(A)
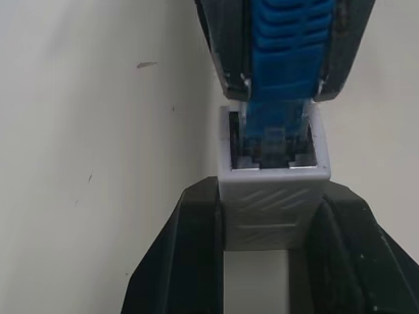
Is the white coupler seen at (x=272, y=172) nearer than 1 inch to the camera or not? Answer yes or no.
no

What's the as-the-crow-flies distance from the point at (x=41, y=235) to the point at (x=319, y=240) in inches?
3

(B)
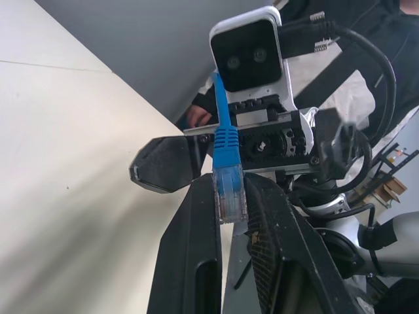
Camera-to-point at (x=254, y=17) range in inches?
6

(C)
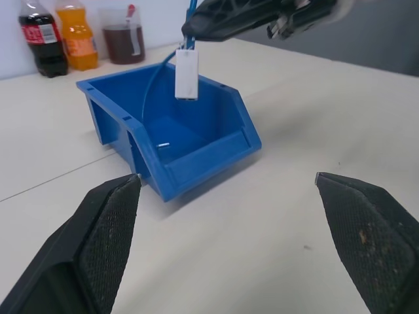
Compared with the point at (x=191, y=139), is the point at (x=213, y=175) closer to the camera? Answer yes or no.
yes

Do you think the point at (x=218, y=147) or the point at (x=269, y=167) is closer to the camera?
point at (x=218, y=147)

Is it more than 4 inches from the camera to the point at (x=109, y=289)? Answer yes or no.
no

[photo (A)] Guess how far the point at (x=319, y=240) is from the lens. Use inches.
3

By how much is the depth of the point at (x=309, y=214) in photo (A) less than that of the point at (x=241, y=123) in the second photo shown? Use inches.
4

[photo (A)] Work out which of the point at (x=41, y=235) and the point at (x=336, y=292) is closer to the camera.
point at (x=336, y=292)

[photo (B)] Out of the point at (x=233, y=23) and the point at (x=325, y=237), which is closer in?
point at (x=233, y=23)

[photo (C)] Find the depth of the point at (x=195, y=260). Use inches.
8

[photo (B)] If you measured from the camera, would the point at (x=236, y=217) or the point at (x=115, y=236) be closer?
point at (x=236, y=217)

